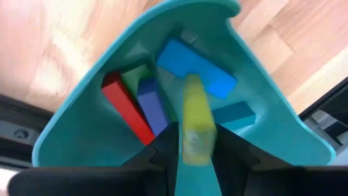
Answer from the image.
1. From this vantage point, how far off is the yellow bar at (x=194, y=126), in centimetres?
8.7cm
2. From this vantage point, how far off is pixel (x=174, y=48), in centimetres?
13.6cm
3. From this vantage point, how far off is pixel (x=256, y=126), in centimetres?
21.8cm
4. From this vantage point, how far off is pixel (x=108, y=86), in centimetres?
13.6cm
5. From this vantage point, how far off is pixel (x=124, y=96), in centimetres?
14.5cm
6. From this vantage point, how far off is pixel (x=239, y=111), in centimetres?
19.1cm
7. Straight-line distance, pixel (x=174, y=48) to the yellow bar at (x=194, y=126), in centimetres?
7.3cm
